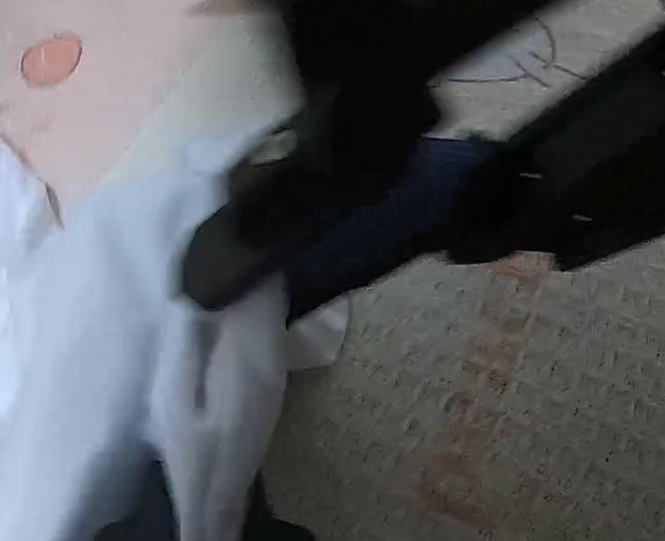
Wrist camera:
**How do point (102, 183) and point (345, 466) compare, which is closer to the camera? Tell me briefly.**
From the camera's viewpoint, the closer of point (102, 183) and point (345, 466) is point (345, 466).

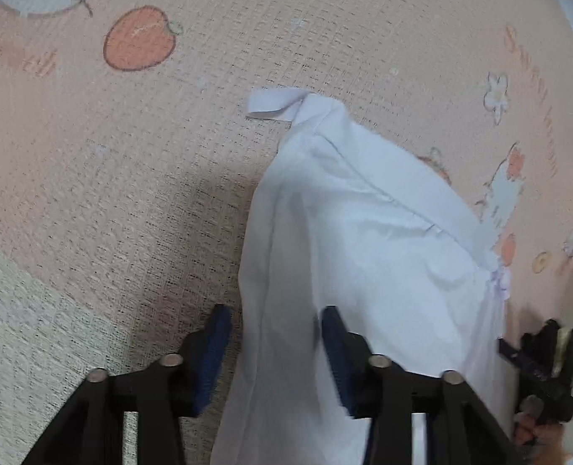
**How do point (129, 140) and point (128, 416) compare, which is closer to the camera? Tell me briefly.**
From the camera's viewpoint, the closer of point (129, 140) and point (128, 416) is point (128, 416).

